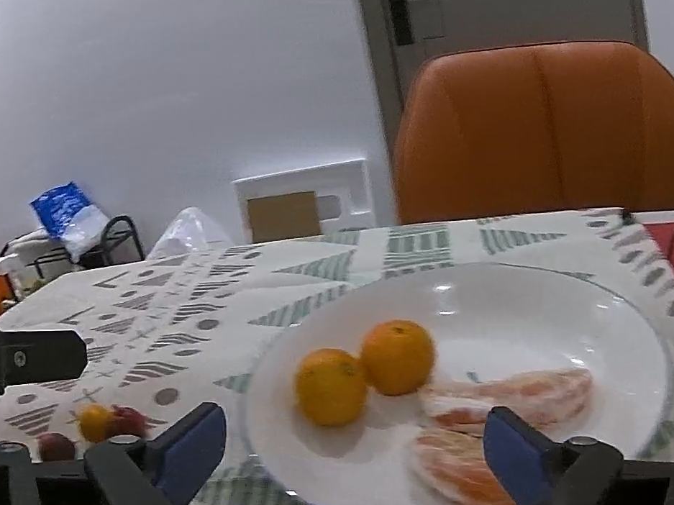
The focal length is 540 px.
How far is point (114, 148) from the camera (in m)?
1.862
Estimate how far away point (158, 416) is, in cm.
32.0
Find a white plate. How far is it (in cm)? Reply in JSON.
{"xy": [498, 320], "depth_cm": 31.7}
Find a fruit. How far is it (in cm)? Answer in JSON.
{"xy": [330, 385], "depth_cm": 26.5}
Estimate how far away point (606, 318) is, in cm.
27.0
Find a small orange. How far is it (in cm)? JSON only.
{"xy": [398, 353], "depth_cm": 27.9}
